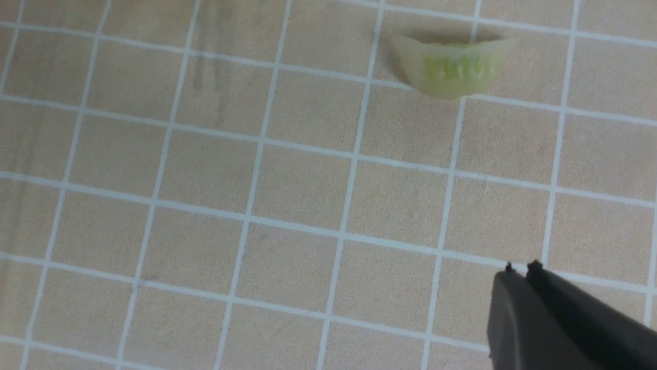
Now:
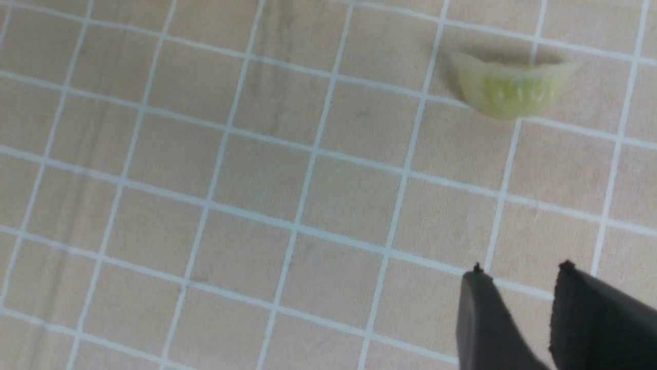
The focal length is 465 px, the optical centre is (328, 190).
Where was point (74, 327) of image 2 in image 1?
[22, 336]
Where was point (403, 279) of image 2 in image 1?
[359, 263]
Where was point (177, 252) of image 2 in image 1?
[125, 254]
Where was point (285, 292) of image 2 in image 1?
[240, 286]
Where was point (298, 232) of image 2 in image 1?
[251, 222]
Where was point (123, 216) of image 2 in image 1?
[67, 221]
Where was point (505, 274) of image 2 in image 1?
[460, 247]
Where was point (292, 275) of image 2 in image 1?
[246, 268]
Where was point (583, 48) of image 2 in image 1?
[519, 23]
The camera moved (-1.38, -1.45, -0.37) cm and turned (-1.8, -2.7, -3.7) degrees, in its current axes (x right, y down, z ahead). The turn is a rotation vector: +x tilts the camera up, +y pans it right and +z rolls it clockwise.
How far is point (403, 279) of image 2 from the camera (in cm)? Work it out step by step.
Match in image 1: (359, 263)
Lens distortion: small
With the camera's turn undone = (359, 263) rotated by (1.8, 2.7, 3.7) degrees = (377, 251)
Shift in y = 251 − 279 = -28 px
Pixels from centre = 251 − 190 = 61 px
Depth = (focal length × move down − pixels from centre × move ahead) / shift = (465 × (-1.45) − 61 × (-0.37)) / (-28) = (-674.25 − (-22.57)) / (-28) = -651.68 / (-28) = 23.3 cm
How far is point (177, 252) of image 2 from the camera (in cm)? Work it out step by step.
Match in image 1: (125, 254)
Lens distortion: small
With the camera's turn undone = (125, 254) rotated by (1.8, 2.7, 3.7) degrees = (148, 226)
Shift in x = 148 − 177 = -29 px
Pixels from centre = 148 − 328 = -180 px
Depth = (focal length × move right − pixels from centre × move ahead) / shift = (465 × (-1.38) − (-180) × (-0.37)) / (-29) = (-641.7 − 66.6) / (-29) = -708.3 / (-29) = 24.4 cm
